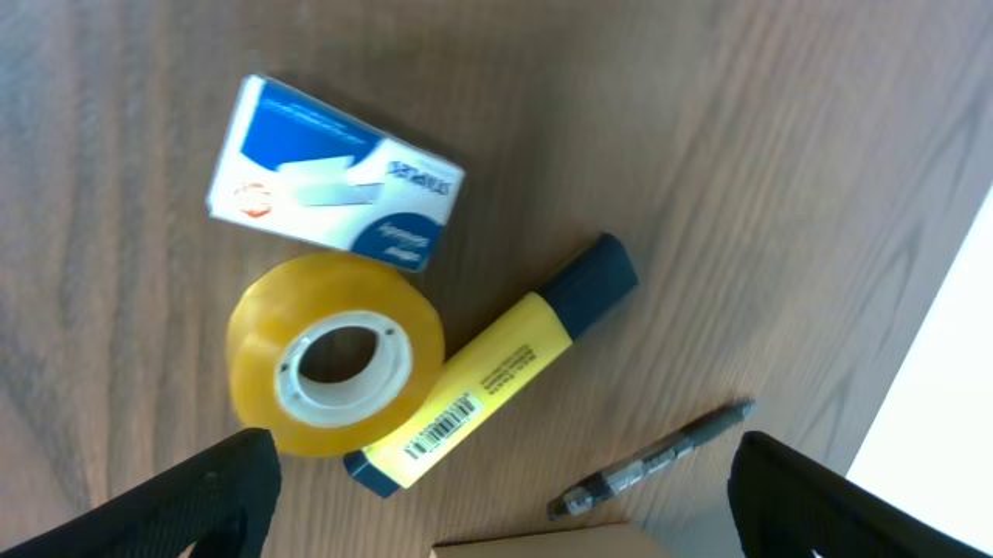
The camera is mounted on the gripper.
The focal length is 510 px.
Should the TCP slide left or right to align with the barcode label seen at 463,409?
left
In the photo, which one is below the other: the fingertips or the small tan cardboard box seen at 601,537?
the small tan cardboard box seen at 601,537
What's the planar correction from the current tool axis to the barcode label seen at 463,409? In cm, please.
left 1.1 cm and down 3.7 cm
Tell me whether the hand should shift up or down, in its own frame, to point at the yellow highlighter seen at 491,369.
down
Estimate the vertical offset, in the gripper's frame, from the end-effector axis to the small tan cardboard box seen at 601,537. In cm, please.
down 16.1 cm
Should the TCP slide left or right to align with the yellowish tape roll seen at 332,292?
left
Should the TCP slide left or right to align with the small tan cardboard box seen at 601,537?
right
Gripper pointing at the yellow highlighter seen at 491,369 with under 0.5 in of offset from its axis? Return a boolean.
false
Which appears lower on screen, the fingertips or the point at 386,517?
the point at 386,517
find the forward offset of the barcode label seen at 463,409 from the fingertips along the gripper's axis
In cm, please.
5.7 cm
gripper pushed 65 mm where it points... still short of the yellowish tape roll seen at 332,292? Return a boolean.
false
